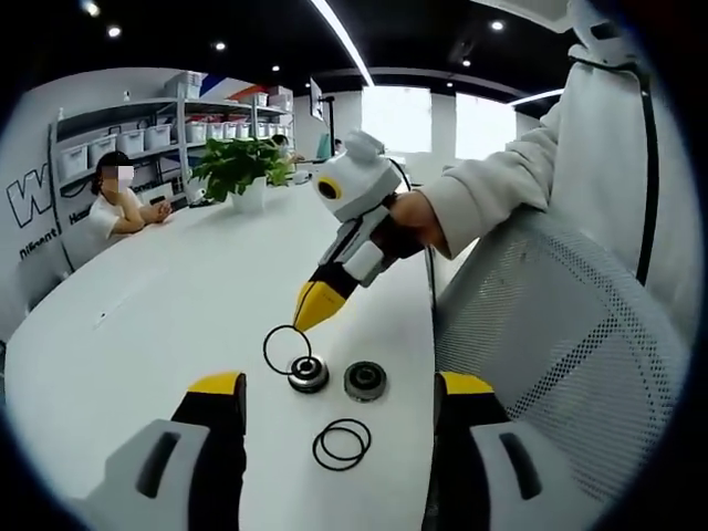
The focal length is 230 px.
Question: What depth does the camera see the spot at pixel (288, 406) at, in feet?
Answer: The distance from the camera to the spot at pixel (288, 406) is 0.6 feet.

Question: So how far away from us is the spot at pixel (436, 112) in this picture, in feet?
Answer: The spot at pixel (436, 112) appears at a camera distance of 14.0 feet.

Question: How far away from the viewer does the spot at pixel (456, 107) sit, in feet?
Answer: Measured from the camera, the spot at pixel (456, 107) is 13.3 feet away.

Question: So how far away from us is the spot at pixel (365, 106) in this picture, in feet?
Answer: The range from the camera to the spot at pixel (365, 106) is 15.0 feet.

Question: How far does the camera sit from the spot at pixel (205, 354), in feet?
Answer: From the viewpoint of this photo, the spot at pixel (205, 354) is 0.8 feet away.

